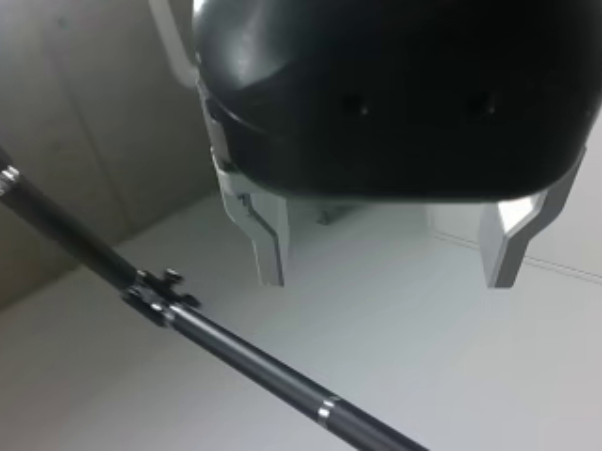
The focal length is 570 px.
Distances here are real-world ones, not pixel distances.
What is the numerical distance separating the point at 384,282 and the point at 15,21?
4.799 ft

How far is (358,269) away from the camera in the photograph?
6.164 feet

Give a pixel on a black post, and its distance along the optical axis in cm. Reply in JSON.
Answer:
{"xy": [219, 344], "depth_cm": 60.6}

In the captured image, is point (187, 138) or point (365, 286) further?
point (187, 138)

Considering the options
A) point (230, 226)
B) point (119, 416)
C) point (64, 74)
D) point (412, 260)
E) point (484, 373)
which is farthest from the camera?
point (230, 226)

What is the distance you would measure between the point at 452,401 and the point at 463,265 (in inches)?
21.48

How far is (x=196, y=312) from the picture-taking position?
66.8 cm

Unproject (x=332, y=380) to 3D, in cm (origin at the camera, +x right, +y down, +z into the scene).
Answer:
(8.1, 40.4, 147.7)

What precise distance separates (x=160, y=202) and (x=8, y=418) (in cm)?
108.6

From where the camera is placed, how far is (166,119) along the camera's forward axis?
2.416 m

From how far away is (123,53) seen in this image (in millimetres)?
2228

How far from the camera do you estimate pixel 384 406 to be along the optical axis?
1.362 meters

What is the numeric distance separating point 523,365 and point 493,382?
0.091 m

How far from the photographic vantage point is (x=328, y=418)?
49.2 centimetres

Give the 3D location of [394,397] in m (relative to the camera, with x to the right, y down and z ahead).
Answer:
(0.227, 0.421, 1.380)

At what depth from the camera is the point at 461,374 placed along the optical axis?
137.4 cm

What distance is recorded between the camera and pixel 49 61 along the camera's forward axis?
205.1cm

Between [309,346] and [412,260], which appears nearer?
[309,346]
